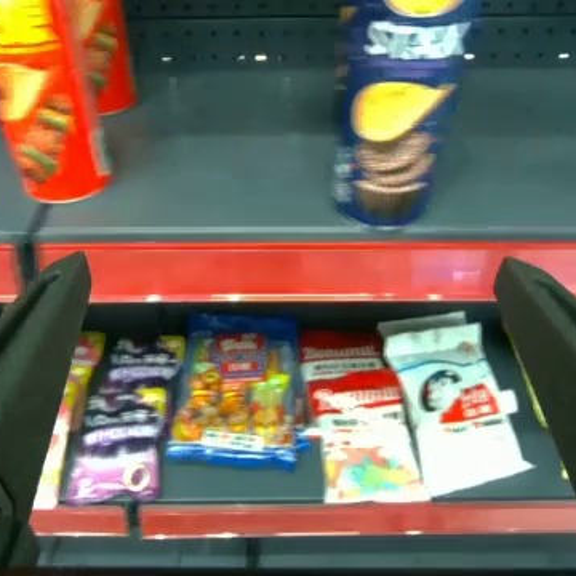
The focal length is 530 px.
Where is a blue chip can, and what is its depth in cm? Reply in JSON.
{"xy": [405, 34], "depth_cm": 26.2}
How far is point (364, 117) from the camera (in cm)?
30.4
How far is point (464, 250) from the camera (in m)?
0.33
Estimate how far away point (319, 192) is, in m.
0.38
